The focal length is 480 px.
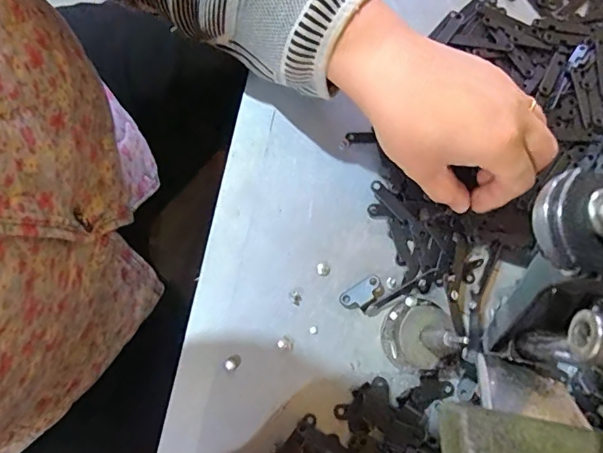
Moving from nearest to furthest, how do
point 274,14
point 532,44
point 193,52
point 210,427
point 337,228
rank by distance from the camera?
point 274,14, point 210,427, point 337,228, point 532,44, point 193,52

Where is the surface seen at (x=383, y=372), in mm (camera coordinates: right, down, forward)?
(53, 94, 313)

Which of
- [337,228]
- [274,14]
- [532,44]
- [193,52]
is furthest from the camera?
[193,52]

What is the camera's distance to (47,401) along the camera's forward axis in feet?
1.248

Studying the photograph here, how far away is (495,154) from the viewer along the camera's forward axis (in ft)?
0.846

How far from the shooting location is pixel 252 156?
0.340 m

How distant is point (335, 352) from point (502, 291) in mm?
124

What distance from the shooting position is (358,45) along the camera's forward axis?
0.257 m

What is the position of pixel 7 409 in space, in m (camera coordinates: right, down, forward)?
(-0.170, 0.106, 0.279)

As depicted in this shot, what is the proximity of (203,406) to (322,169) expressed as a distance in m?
0.176

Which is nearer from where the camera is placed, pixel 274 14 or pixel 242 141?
pixel 274 14

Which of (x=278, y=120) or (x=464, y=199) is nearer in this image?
(x=464, y=199)

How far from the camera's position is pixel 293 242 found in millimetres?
331

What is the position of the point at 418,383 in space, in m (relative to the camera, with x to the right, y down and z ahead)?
(0.076, 0.101, 0.312)

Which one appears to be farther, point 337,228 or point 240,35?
point 337,228

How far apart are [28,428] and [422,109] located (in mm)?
382

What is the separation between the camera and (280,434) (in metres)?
0.303

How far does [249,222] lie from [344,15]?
5.70 inches

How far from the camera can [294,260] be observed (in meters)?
0.328

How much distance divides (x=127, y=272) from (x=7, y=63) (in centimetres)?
21.4

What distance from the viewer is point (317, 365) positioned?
31.1cm

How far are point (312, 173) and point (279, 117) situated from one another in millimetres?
47

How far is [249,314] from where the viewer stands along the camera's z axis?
1.042 ft
